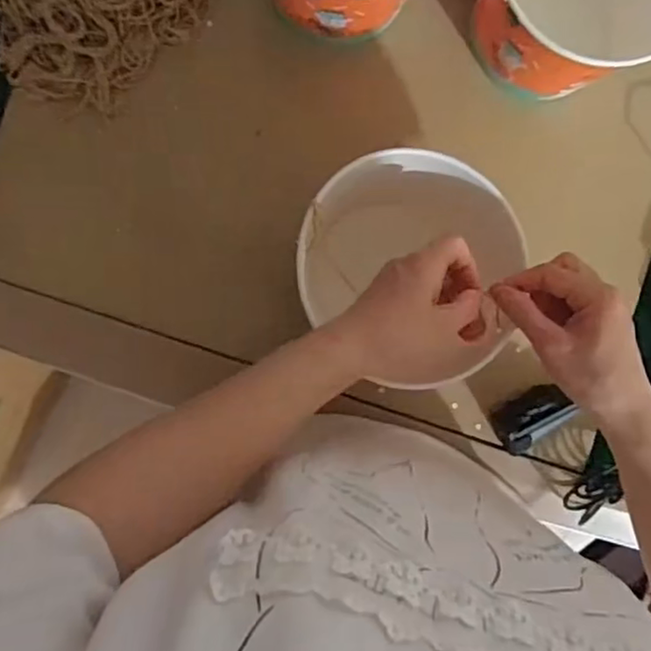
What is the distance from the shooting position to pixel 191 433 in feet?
1.182

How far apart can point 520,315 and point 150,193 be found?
38.3cm

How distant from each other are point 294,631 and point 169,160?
486 millimetres

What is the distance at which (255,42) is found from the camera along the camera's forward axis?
0.572 meters

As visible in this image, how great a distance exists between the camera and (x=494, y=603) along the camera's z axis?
26.8 cm

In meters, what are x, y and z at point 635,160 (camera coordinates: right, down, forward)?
(0.285, -0.153, 0.564)

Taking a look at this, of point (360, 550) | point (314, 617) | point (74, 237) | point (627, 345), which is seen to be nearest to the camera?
point (314, 617)

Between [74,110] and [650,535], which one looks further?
[74,110]

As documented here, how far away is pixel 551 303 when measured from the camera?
0.422m

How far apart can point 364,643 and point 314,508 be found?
8.1 centimetres

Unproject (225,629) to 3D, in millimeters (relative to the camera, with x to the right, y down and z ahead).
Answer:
(-35, 105, 226)

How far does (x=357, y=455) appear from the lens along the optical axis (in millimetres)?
416

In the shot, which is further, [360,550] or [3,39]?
[3,39]

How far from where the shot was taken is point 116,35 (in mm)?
513

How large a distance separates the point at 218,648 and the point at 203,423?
0.158m

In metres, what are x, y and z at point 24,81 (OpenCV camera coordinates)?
(-0.258, -0.211, 0.522)

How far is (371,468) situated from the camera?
38.6 centimetres

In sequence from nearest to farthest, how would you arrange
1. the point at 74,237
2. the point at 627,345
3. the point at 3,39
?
the point at 627,345, the point at 3,39, the point at 74,237

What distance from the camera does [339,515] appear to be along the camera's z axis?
300 millimetres

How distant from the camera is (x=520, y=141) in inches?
23.43

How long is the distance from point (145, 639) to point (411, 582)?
0.104m

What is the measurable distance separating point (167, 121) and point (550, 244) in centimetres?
39.1
